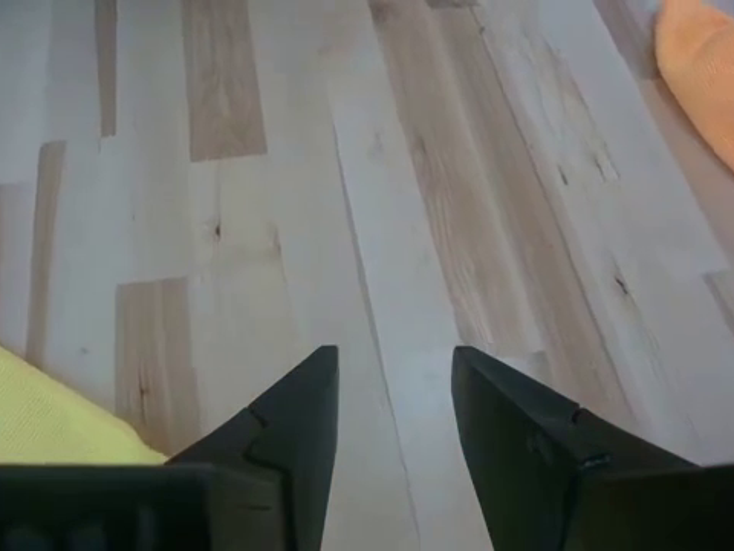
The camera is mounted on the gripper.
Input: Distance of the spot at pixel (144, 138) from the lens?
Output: 11.7 inches
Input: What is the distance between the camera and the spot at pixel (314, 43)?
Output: 13.5 inches
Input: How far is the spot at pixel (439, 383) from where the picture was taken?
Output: 10.1 inches
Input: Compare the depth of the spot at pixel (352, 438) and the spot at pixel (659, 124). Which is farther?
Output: the spot at pixel (659, 124)
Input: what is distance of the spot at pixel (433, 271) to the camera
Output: 11.1 inches
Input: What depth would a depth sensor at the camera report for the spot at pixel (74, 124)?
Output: 11.7 inches
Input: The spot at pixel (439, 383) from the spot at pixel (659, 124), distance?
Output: 9.5 inches
